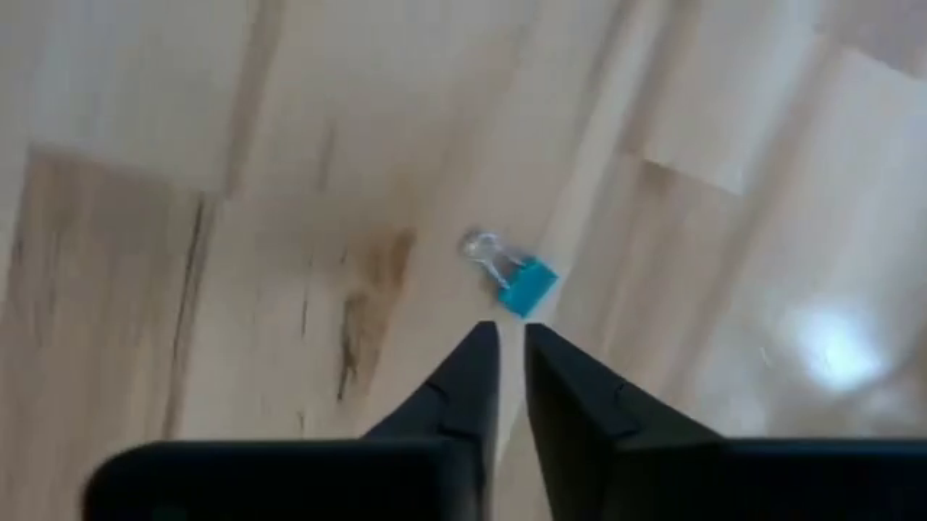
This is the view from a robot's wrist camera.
Check whether the small teal binder clip sits less than 2 inches away from the jaw tips. Yes or no? Yes.
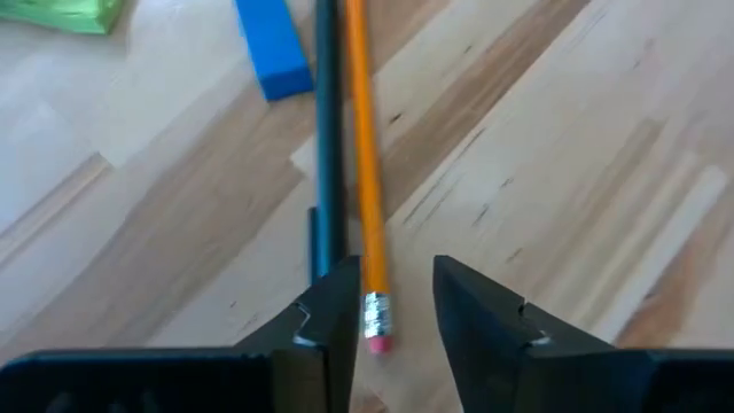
Check whether the red eraser sits less than 3 inches away from the jaw tips. Yes or no? Yes.
